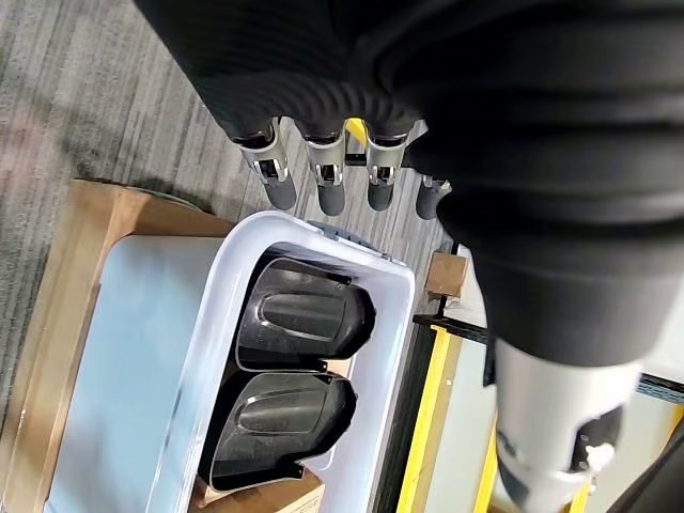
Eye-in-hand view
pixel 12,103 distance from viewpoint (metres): 0.460
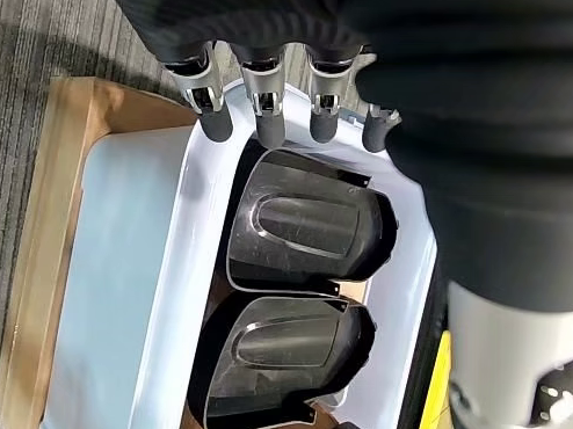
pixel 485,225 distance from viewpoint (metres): 0.056
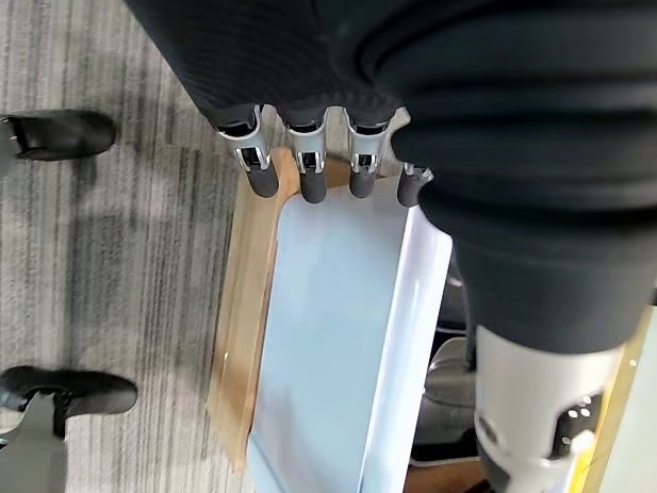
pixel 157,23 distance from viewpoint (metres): 0.067
